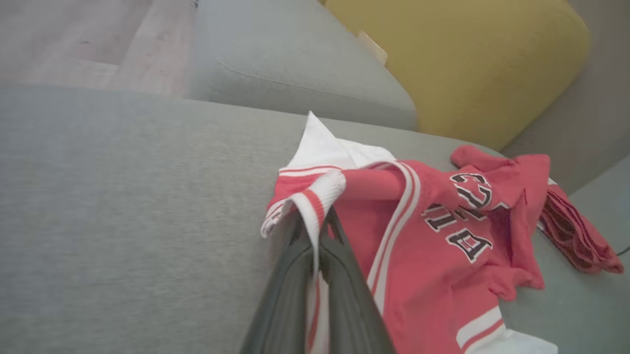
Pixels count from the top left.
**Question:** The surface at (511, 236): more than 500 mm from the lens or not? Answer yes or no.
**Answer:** No.

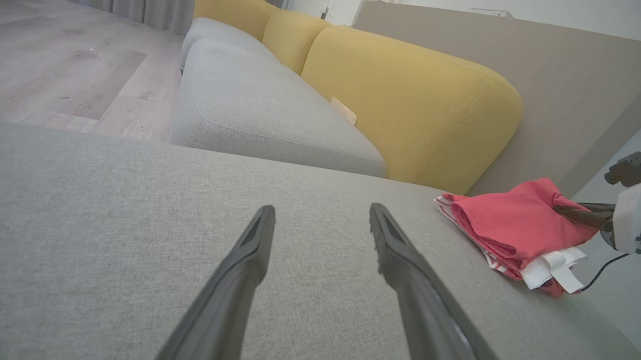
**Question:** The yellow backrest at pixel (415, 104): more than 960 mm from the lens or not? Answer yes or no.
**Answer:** No.

